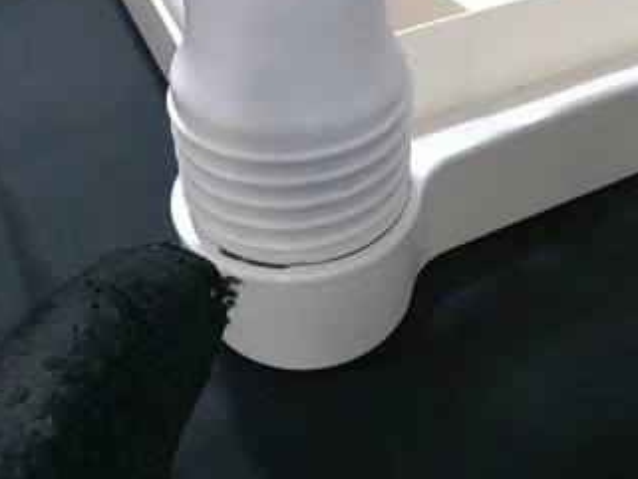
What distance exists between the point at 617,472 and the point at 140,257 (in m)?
0.13

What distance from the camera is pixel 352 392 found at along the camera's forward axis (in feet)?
0.61

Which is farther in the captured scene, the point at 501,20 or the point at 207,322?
the point at 501,20

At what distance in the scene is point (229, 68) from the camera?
0.14 metres

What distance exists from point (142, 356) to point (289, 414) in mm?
106

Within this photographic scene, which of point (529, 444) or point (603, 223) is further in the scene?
point (603, 223)

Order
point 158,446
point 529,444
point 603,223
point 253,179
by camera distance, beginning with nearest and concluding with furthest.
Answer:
point 158,446, point 253,179, point 529,444, point 603,223

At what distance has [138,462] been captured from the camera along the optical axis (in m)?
0.08

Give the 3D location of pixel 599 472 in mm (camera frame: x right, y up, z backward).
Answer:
(61, -51, -174)

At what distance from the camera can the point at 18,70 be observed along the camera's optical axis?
29.2cm

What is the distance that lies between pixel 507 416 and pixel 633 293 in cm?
4.8

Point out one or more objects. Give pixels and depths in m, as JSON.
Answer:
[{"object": "socket", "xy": [291, 279], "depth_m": 0.164}]

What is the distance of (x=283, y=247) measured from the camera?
16.0 cm

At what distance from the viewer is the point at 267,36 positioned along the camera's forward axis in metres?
0.14

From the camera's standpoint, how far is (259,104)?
14.1 cm

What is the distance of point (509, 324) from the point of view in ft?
0.64

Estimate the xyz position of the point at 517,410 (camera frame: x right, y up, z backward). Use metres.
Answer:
(0.045, -0.038, -0.180)
